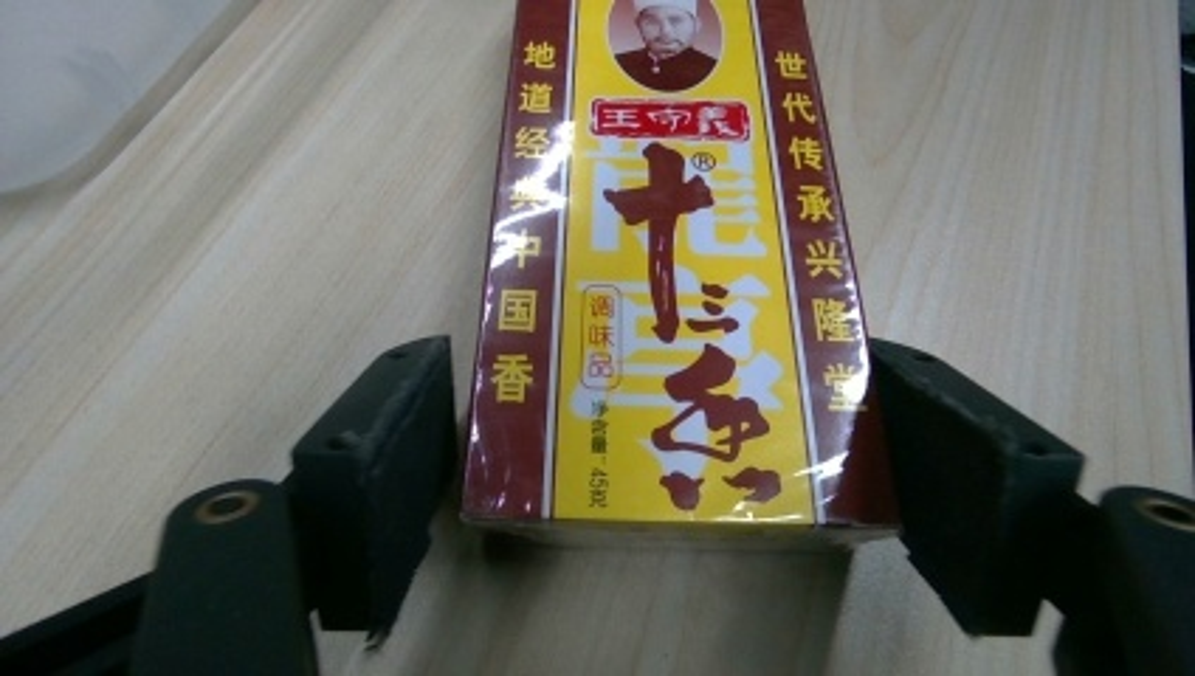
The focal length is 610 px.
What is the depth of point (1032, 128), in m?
0.15
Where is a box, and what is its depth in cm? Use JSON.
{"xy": [675, 415], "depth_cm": 7.6}
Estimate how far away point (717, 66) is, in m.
0.10
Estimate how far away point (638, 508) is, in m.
0.07
